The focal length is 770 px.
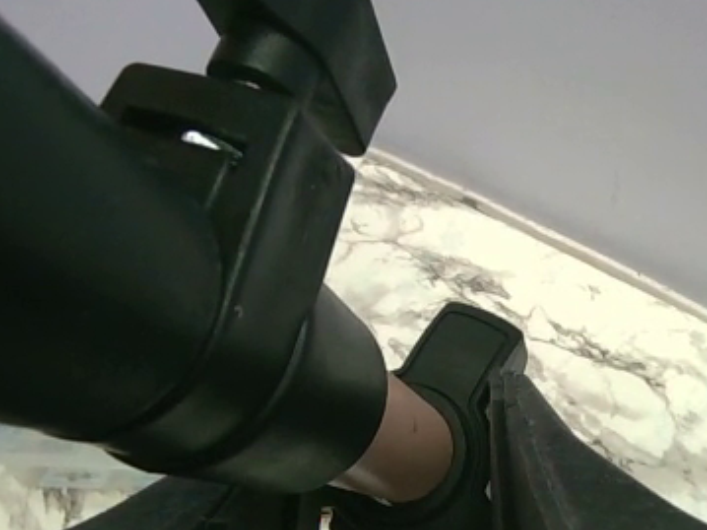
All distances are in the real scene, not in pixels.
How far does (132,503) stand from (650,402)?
475 mm

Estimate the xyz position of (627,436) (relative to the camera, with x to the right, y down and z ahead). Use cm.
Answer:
(17.7, 11.1, 48.1)

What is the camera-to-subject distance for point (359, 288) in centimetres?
64.6

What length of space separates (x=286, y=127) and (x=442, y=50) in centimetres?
60.9

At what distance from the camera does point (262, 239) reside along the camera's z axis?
0.292 feet

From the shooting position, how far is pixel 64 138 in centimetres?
6.7

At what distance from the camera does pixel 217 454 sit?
9.3cm

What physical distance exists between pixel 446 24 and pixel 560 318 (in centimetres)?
26.5

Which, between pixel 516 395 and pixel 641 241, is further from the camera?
pixel 641 241

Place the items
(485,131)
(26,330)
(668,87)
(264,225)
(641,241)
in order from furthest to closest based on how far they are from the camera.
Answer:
(485,131), (641,241), (668,87), (264,225), (26,330)

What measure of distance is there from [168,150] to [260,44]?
0.025 meters

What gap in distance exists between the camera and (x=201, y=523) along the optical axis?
0.079 meters

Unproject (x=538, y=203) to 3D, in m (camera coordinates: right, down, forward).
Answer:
(0.163, -0.054, 0.670)

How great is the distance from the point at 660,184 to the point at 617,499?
1.693 feet

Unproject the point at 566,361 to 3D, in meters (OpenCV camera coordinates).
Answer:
(0.153, 0.069, 0.542)

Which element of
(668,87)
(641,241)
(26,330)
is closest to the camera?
(26,330)

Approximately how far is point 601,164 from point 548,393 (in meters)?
0.189

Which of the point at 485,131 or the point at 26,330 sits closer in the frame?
the point at 26,330

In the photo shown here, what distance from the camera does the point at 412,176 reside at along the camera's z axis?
0.764 m

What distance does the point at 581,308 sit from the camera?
1.904 ft

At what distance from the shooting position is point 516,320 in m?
0.583

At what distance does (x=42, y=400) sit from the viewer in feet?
0.243
